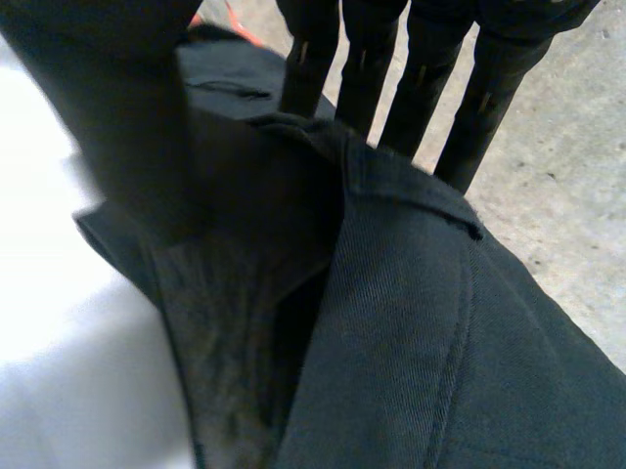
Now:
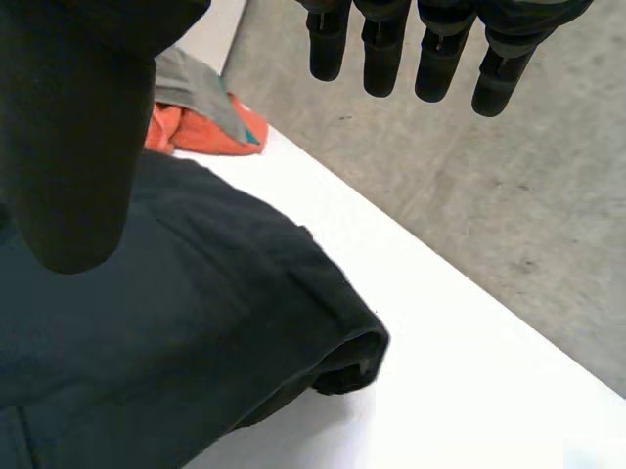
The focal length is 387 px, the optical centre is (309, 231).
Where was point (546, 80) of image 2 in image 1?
[610, 52]
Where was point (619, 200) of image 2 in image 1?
out of view
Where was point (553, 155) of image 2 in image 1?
[594, 144]
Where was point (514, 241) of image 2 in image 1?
[525, 235]
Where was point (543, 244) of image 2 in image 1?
[558, 244]
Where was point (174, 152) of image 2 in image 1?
hidden
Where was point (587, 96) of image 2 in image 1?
out of view
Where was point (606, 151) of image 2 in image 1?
out of view
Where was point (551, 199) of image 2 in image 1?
[579, 195]
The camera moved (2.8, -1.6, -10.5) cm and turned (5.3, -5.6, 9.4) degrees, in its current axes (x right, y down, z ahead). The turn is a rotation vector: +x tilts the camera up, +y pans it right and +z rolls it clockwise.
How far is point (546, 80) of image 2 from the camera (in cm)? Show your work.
In image 1: (610, 52)
Lens distortion: small
With the camera's turn undone = (610, 52) rotated by (-5.3, 5.6, -9.4) degrees = (627, 31)
Shift in x = 627 - 546 = 81 px
Pixels from centre = 627 - 309 = 318 px
Depth = (focal length · move right - pixels from centre · move ahead) / shift = (387 · 2.8 - 318 · (-10.5)) / 81 = (1083.6 - (-3339)) / 81 = 4422.6 / 81 = 54.6 cm
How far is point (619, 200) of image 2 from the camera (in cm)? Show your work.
In image 1: out of view, so can't triangulate
Estimated depth ≈ 51.8 cm
